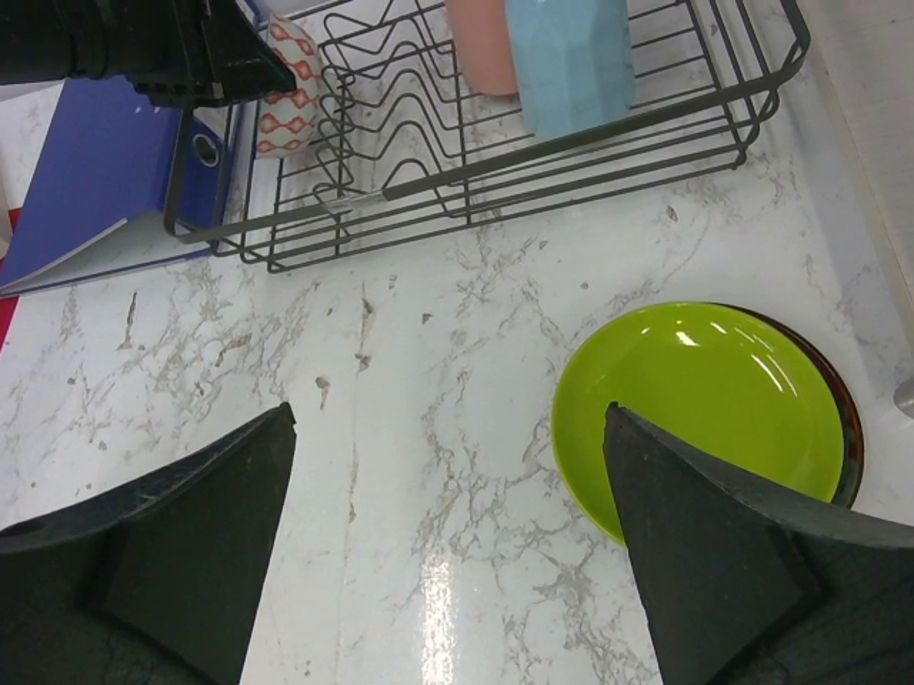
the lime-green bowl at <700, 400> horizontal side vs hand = right
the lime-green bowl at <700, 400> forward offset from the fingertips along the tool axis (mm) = 106
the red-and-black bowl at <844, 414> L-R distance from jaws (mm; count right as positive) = 212
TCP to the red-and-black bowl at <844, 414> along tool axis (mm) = 81
